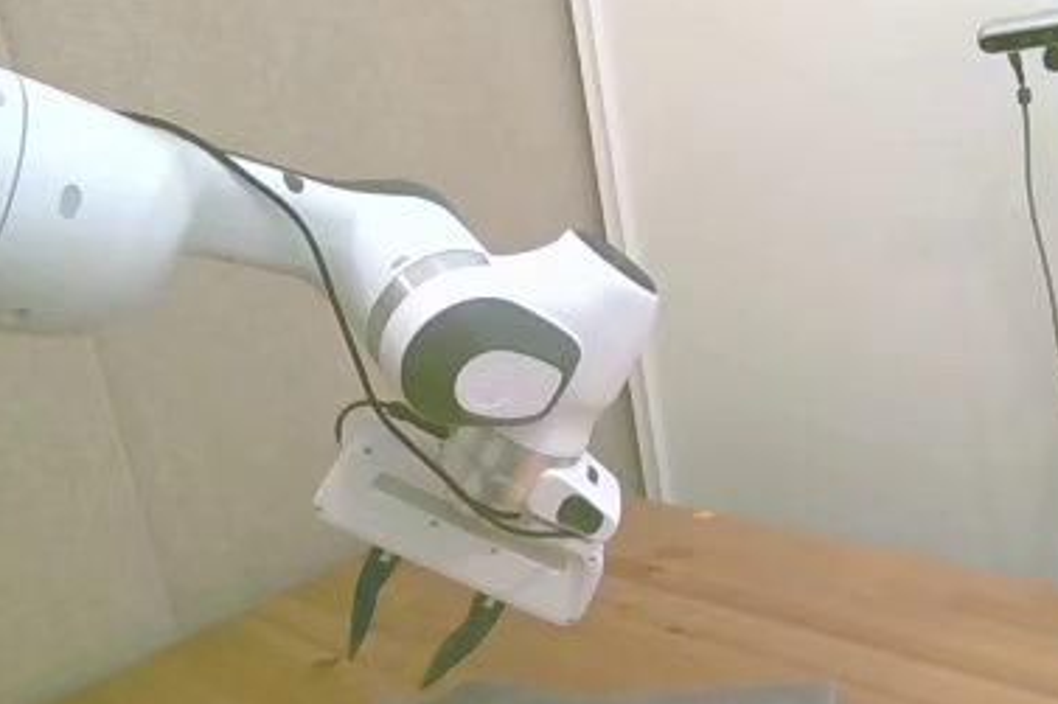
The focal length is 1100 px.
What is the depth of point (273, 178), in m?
0.626
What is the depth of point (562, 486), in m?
0.719
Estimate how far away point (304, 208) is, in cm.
64.3
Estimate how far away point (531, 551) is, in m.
0.755
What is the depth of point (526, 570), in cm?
75.6
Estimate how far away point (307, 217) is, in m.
0.648
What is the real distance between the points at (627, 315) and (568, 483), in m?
0.121
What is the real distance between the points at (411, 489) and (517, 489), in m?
0.078
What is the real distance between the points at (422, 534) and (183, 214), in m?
0.305
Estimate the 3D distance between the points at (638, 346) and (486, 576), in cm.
19.6
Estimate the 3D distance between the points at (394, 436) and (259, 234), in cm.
16.2
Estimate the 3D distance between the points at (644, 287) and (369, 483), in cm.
22.7
